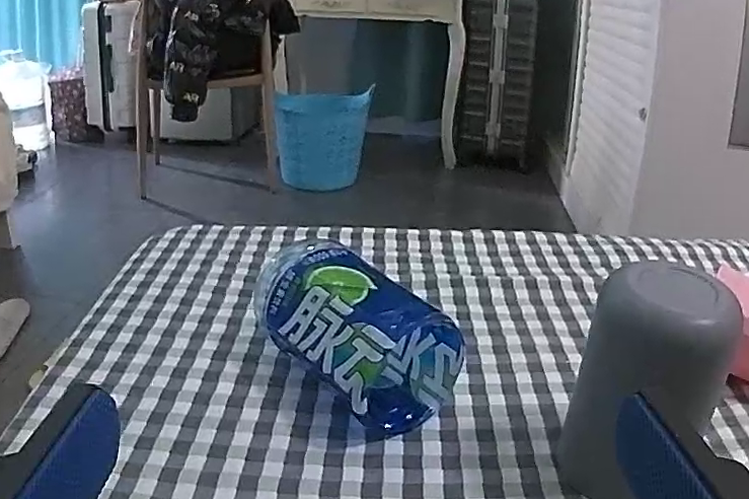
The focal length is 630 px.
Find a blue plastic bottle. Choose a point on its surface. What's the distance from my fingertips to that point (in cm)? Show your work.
Where the fingertips would meet: at (364, 380), depth ~ 13.1 cm
Blue plastic bottle: at (363, 331), depth ~ 29.0 cm
Forward = object depth - fingertip depth = 29.0 - 13.1 = 15.9 cm
Right of the fingertips ~ -0.1 cm
Down from the fingertips ~ 1.8 cm
Total distance = sqrt(forward**2 + right**2 + down**2) = sqrt(15.9**2 + (-0.1)**2 + 1.8**2) = 16.0 cm
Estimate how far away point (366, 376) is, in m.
0.28
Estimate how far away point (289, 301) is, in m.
0.33
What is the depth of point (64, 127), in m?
2.78
